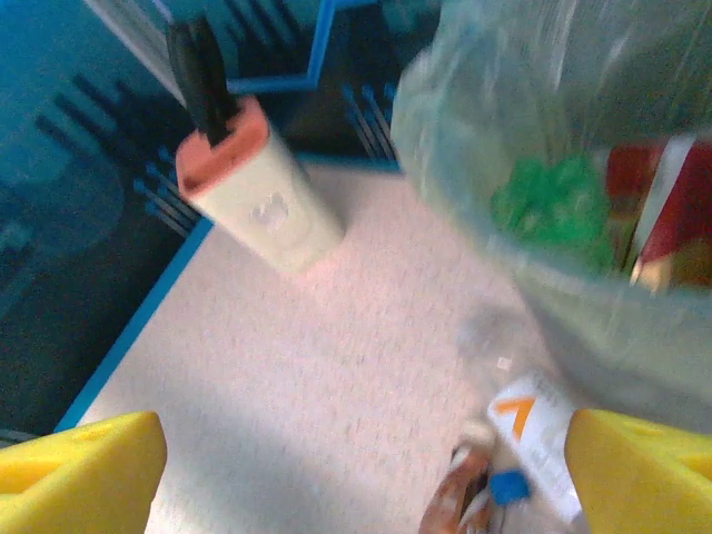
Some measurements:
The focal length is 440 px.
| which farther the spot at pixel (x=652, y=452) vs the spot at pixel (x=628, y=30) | The spot at pixel (x=628, y=30). |
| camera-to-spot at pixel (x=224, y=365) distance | 620 millimetres. |
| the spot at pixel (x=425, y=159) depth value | 239 millimetres. |
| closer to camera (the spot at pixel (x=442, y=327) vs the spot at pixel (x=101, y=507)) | The spot at pixel (x=101, y=507). |
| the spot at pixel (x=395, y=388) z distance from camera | 485 millimetres. |
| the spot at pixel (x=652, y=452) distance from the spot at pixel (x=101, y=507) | 91 millimetres. |
